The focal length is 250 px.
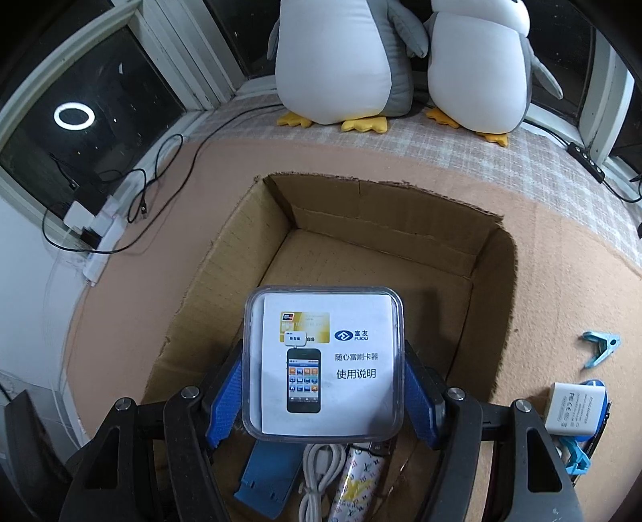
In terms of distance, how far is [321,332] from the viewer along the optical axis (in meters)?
0.099

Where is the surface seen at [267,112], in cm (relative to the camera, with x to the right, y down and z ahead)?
(-9.2, -27.5, 33.7)

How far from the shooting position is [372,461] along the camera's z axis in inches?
4.56

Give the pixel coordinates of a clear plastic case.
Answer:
(323, 361)

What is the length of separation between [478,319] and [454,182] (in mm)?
139

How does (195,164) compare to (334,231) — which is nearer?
(334,231)

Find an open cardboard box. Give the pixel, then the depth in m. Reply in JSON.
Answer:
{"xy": [361, 209], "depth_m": 0.158}

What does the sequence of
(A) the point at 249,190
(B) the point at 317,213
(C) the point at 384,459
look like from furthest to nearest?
(B) the point at 317,213 > (A) the point at 249,190 > (C) the point at 384,459

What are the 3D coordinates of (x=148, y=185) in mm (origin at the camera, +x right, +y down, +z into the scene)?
(-320, -172, 352)

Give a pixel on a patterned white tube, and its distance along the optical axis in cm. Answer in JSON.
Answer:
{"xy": [361, 482], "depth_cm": 11.0}

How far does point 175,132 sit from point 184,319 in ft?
1.580

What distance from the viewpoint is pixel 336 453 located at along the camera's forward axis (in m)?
0.122

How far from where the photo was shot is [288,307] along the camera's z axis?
0.102 meters

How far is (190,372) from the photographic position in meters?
0.153

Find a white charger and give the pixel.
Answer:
(572,410)

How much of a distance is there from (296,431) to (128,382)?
9.81 inches

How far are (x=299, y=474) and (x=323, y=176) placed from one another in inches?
7.60

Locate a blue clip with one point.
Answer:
[600,347]

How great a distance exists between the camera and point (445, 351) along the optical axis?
0.140 meters

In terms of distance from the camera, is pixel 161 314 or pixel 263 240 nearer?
pixel 263 240

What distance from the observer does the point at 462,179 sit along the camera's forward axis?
194 mm

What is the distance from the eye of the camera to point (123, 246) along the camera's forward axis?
304 mm

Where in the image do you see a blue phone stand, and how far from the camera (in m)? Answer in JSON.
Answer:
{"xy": [269, 478], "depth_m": 0.127}
